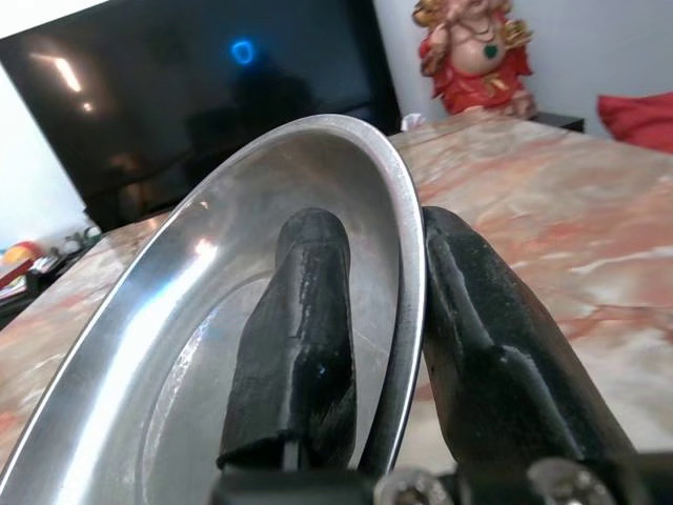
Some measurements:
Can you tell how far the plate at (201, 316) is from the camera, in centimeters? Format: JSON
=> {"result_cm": 20.7}
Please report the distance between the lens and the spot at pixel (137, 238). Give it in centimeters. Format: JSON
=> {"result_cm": 79.7}
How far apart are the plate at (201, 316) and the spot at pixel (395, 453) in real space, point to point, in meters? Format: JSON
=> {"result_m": 0.162}
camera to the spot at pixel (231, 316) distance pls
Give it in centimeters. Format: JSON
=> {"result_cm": 19.3}
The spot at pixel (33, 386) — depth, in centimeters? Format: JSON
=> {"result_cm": 40.3}
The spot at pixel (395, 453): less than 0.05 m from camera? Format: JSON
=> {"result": false}
